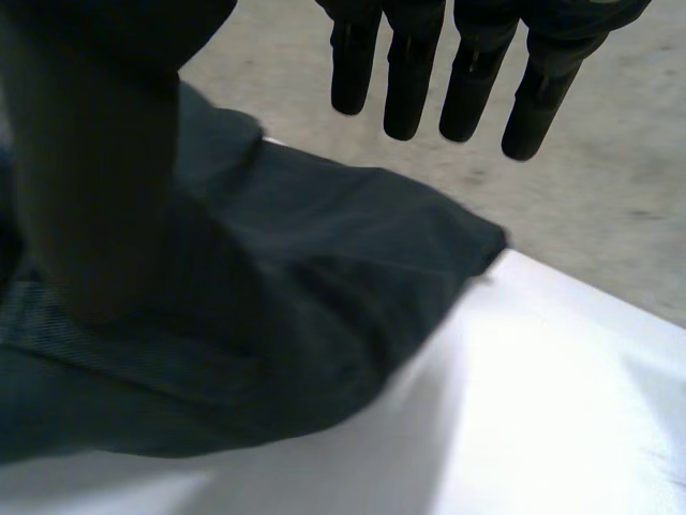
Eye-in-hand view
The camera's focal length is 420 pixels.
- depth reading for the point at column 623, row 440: 26 centimeters
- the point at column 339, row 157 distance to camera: 69 centimeters
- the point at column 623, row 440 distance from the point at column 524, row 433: 8 centimeters
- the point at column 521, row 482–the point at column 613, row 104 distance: 49 centimeters
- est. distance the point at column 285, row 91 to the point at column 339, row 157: 15 centimeters
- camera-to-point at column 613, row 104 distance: 51 centimeters
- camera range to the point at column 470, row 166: 61 centimeters
